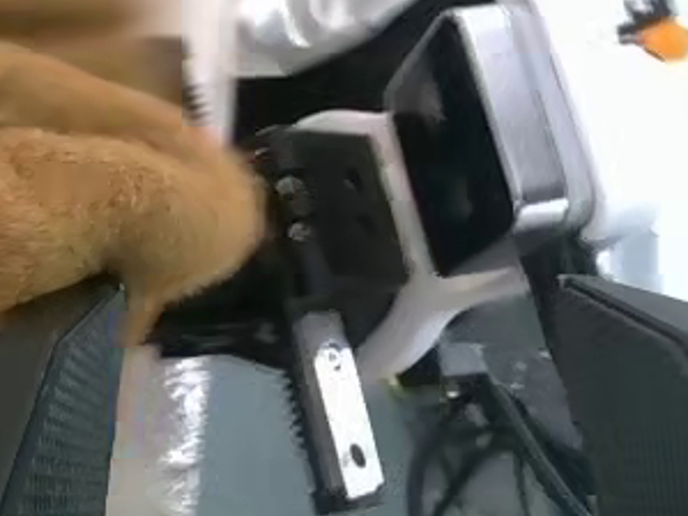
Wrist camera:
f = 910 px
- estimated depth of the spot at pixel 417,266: 19 cm
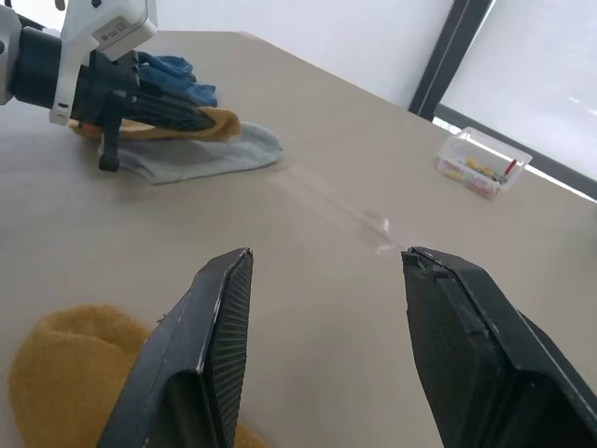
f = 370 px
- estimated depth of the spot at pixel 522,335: 6 cm
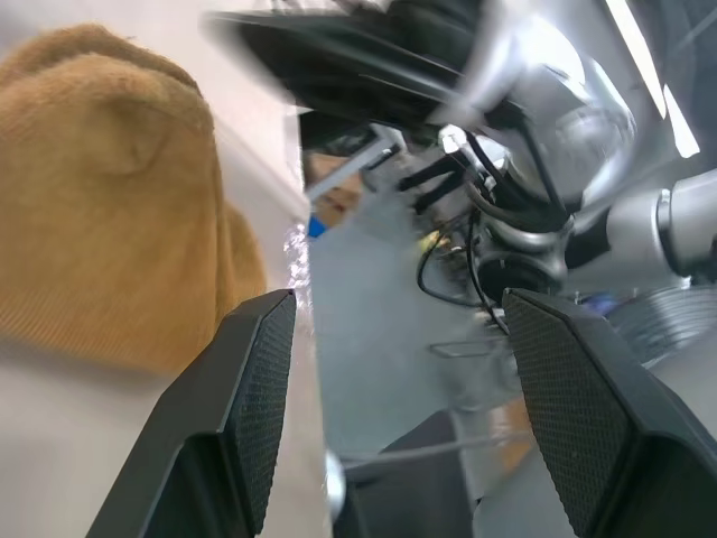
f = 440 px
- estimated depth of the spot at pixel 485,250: 32 cm
